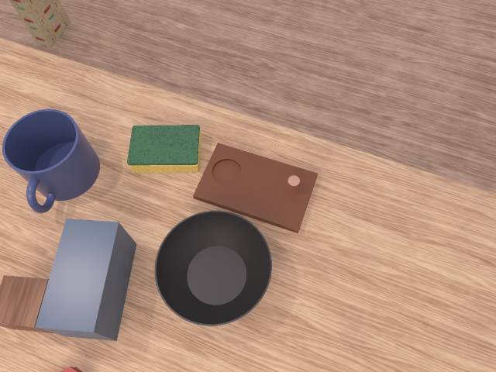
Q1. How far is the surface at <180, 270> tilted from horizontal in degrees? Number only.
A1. 48

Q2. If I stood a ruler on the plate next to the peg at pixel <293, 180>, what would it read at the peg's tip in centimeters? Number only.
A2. 2.2

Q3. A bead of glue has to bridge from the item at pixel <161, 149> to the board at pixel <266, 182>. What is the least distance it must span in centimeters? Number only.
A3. 0.9

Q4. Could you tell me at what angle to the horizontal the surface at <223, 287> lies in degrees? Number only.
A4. 0

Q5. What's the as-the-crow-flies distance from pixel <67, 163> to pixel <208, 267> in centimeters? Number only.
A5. 20.7

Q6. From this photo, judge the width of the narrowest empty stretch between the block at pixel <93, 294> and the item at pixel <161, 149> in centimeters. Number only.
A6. 9.7

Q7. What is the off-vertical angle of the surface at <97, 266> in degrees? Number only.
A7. 90

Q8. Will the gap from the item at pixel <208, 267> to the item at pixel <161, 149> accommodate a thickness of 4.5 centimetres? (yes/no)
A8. yes

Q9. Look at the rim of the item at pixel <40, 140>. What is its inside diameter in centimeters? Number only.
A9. 8.4

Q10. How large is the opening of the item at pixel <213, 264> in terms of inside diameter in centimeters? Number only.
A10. 12.7

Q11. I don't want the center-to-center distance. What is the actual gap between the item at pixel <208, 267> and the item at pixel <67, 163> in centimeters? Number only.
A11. 14.4

